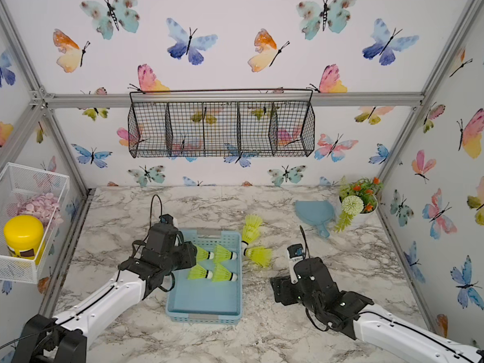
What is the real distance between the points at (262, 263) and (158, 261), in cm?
43.2
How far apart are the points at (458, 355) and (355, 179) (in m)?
0.685
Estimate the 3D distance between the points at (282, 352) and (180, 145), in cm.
76.0
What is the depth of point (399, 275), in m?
0.994
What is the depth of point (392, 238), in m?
1.145
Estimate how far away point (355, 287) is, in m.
0.968
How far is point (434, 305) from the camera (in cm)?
97.4
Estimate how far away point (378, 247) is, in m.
1.066
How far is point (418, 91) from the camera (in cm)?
94.4
